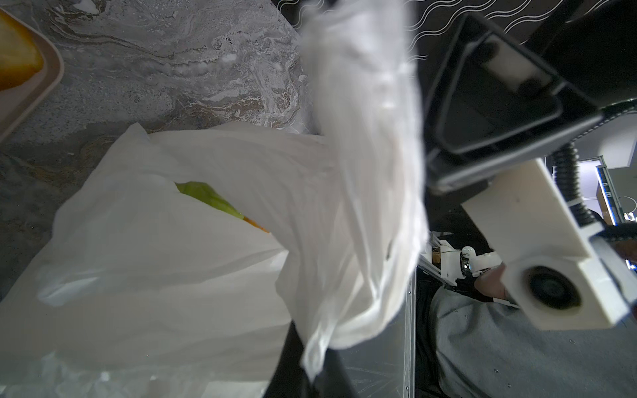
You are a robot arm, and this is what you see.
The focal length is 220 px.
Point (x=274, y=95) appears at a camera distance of 459mm.
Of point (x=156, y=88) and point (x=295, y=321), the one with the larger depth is point (x=156, y=88).
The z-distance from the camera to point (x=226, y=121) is 374mm.
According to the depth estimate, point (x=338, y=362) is 62mm from the camera.
